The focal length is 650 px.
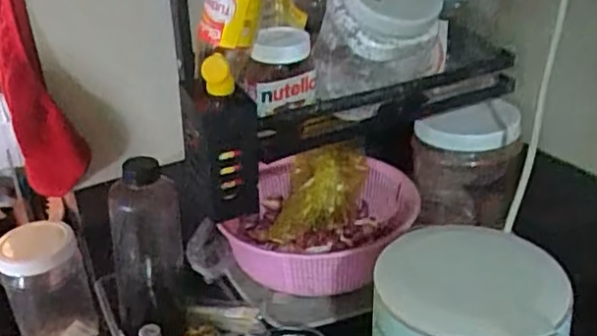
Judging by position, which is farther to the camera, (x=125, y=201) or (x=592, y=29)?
(x=125, y=201)

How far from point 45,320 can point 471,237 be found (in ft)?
1.749

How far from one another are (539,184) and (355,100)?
22.7 centimetres

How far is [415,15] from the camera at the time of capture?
0.558 meters

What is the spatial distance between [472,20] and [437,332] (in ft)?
1.264

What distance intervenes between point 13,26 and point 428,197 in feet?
1.586

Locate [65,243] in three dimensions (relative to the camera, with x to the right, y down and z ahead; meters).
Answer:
(-0.271, 0.087, 0.742)

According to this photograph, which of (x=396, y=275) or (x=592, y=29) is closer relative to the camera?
(x=396, y=275)

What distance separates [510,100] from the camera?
28.48 inches

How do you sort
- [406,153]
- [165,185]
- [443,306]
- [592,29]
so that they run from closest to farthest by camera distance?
[443,306] < [592,29] < [165,185] < [406,153]

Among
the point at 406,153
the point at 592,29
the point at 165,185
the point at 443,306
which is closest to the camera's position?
the point at 443,306

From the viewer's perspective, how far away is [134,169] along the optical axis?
2.273ft

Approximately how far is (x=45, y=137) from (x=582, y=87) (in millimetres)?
555

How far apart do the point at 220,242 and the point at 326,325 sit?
0.638 ft

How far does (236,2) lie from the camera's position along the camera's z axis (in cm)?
54.9

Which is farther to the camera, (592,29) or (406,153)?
(406,153)

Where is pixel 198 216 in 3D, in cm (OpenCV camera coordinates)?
(-11.8, 5.7, 76.0)

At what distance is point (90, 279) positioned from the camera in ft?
2.503

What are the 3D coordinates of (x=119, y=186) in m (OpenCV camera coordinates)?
(-0.198, 0.020, 0.706)

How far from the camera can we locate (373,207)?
792 mm

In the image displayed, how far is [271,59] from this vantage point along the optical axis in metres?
0.619

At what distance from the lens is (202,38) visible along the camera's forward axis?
1.941 ft

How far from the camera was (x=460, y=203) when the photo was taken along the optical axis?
2.466 feet
